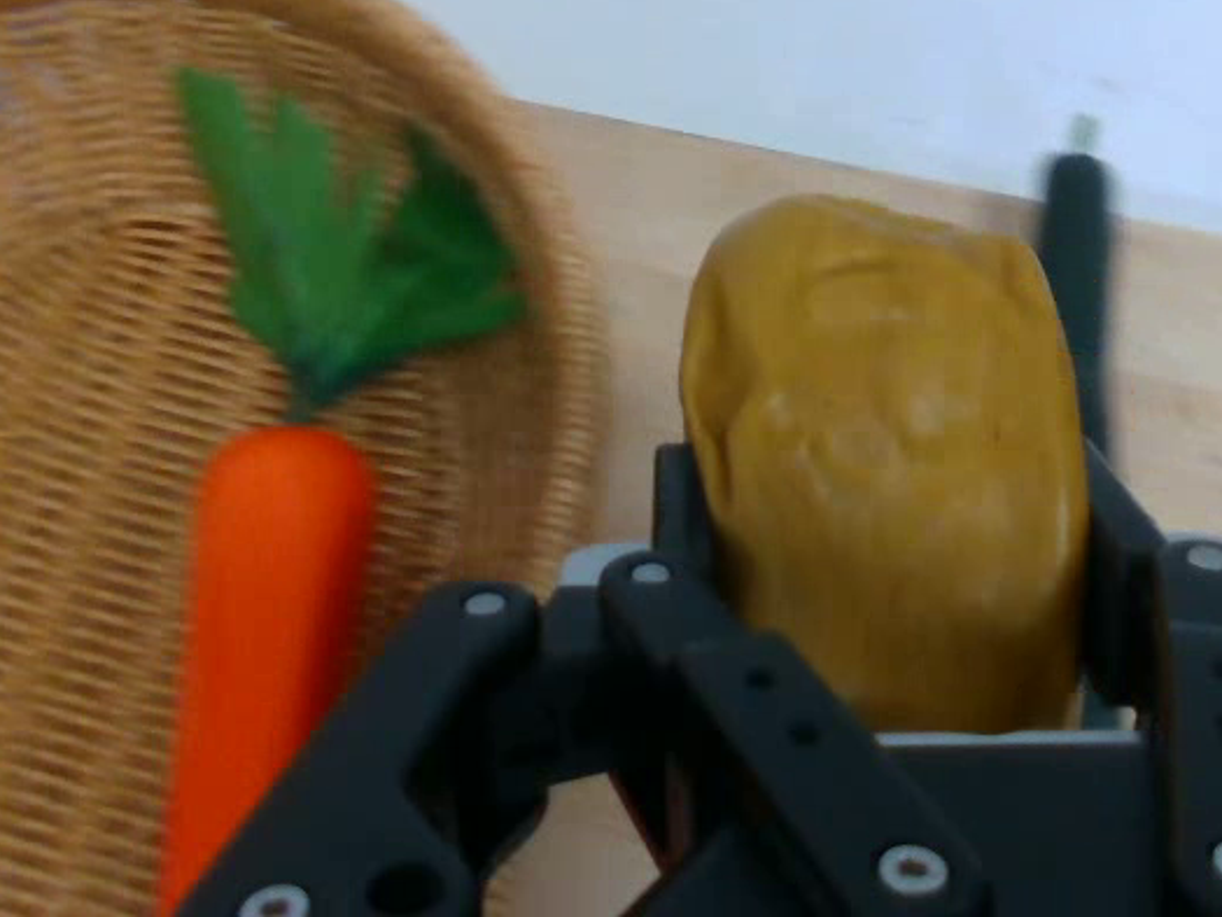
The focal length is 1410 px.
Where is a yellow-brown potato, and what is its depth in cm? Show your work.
Position in the image: (882, 390)
Endpoints: (700, 464), (1083, 464)
Size in the image = 1083 - 700 = 383 px
True size ~ 4.5 cm
Depth = focal length * true size / size in the image = 1410 * 4.5 / 383 = 16.6 cm
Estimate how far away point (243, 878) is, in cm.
10.1
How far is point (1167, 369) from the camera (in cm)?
37.2
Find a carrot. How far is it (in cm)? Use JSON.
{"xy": [285, 509], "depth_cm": 31.8}
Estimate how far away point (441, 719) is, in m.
0.122
